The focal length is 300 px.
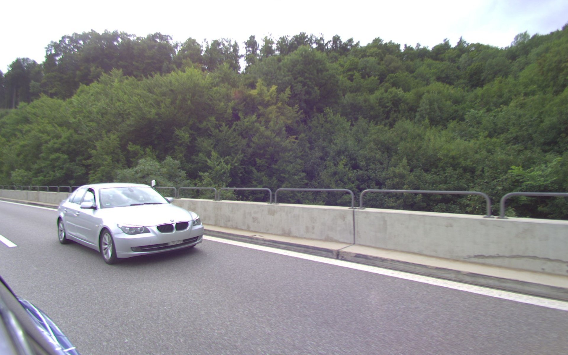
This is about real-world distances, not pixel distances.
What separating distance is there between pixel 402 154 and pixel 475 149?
819 centimetres

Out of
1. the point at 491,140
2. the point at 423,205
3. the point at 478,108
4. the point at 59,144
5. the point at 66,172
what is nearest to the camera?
the point at 423,205

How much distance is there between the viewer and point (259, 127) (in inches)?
1274

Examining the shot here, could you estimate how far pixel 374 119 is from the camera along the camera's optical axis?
55.1 m

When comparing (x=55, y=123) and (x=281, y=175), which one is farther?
(x=55, y=123)

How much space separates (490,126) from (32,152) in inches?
2181

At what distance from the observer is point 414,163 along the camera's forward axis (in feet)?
97.0

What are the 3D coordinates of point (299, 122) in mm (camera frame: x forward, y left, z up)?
(44457, -3054, 7911)

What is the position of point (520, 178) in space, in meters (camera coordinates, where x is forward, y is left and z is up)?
(25.33, -20.68, -0.13)

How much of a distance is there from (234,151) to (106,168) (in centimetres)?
1071

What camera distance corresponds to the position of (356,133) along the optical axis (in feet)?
131

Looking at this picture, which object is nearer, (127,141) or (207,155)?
(207,155)

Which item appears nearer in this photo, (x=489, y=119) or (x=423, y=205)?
(x=423, y=205)

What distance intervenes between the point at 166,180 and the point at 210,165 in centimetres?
510

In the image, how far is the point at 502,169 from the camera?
2673cm

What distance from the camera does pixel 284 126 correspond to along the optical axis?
104 feet

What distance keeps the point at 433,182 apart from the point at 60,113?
4584 centimetres

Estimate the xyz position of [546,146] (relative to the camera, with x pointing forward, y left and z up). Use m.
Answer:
(31.48, -28.46, 3.15)

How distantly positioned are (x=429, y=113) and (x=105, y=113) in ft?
162

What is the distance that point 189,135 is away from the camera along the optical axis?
1162 inches

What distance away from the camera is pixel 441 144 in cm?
3076

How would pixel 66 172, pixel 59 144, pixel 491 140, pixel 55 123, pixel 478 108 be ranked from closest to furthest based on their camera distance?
pixel 66 172, pixel 59 144, pixel 491 140, pixel 55 123, pixel 478 108

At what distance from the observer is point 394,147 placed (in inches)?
1356
